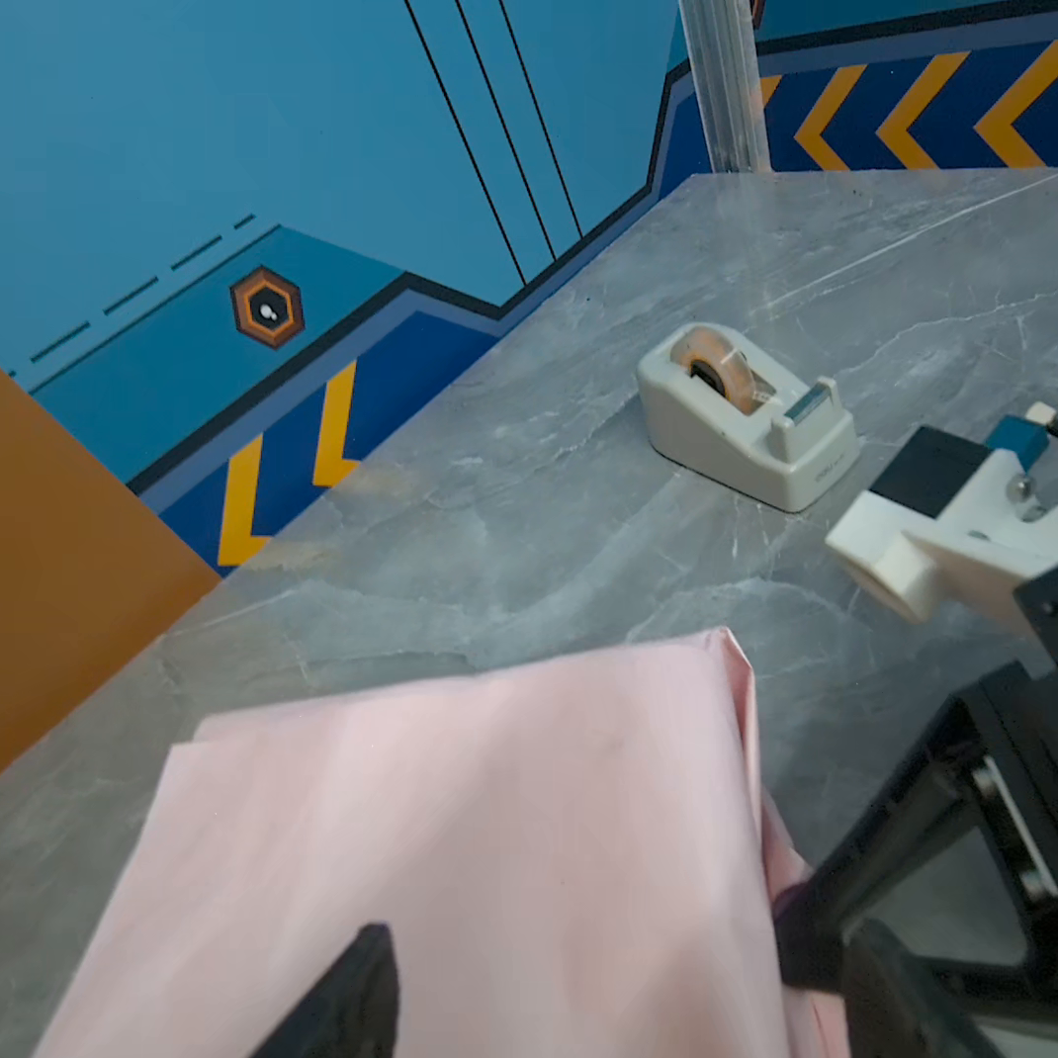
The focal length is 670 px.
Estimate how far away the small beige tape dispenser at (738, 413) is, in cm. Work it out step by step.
Actual size ~ 12.1 cm
Endpoints: (639, 363), (847, 468)
Apparent size = sqrt((847 - 639)**2 + (468 - 363)**2) = 233 px
Distance from the camera = focal length * actual size / apparent size = 670 * 12.1 / 233 = 34.8 cm
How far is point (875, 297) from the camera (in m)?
0.420
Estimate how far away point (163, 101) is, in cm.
37.5
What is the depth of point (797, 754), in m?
0.251
